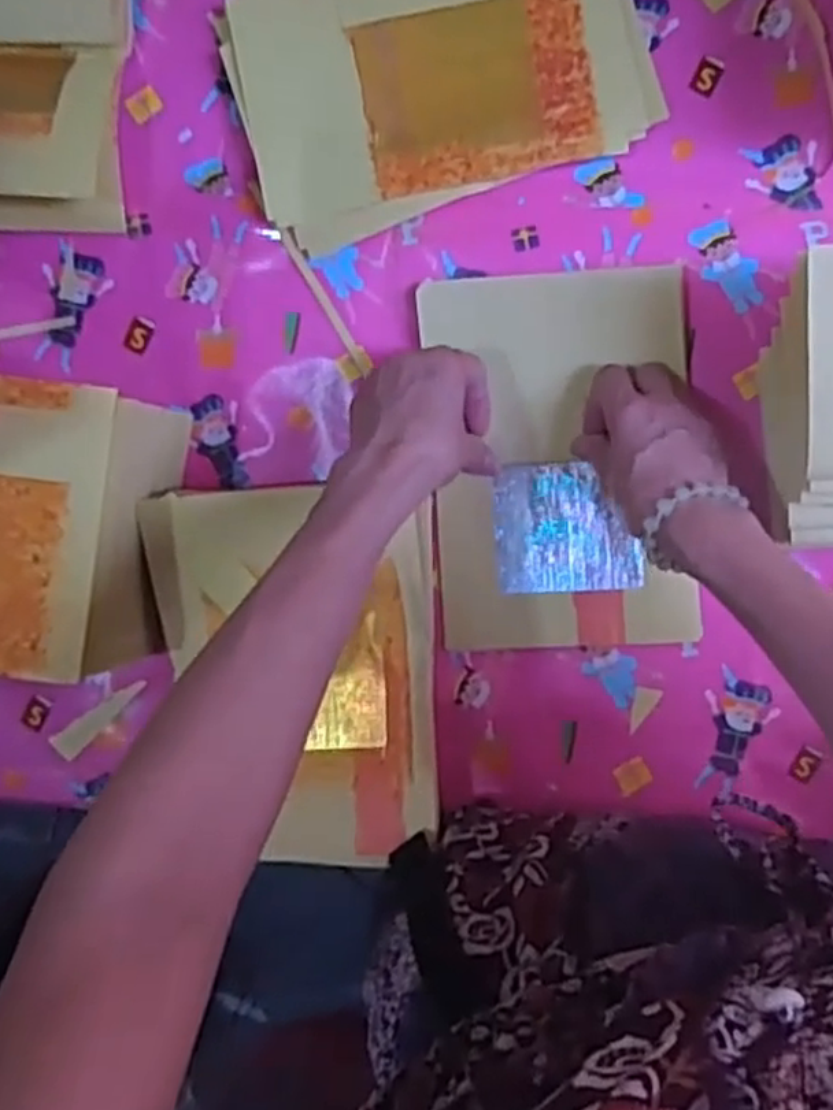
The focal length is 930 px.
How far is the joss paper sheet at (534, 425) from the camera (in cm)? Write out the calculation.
Edge pixels: (558, 274), (558, 648)
Actual span ≈ 23.5 cm
Span in pixels = 648 - 274 = 374 px
Distance = focal length * actual span / span in pixels = 930 * 23.5 / 374 = 58.4 cm
